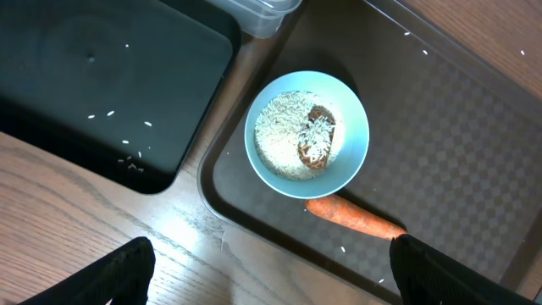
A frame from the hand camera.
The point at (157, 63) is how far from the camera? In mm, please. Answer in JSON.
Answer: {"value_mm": 284}
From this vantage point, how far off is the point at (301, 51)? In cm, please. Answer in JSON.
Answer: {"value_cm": 30.2}
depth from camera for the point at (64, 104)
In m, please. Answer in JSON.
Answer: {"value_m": 0.277}
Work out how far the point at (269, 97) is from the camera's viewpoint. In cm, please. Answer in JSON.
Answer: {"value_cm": 27.7}
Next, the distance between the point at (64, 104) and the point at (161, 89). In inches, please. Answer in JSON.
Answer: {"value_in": 3.8}
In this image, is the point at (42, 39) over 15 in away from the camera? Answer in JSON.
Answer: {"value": false}
